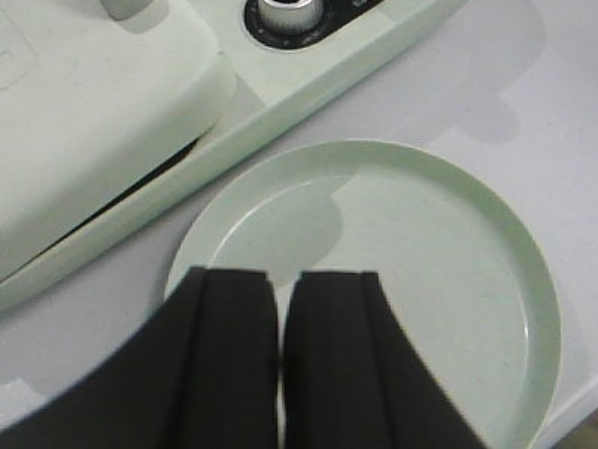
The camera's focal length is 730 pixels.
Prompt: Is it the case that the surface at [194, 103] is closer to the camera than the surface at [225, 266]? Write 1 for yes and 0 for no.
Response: 1

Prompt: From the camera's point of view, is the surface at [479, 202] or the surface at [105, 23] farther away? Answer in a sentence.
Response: The more distant is the surface at [479, 202].

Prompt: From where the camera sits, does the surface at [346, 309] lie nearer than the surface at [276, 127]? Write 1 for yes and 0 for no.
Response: 1

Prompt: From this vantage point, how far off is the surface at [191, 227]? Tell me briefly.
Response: About 0.371 metres.

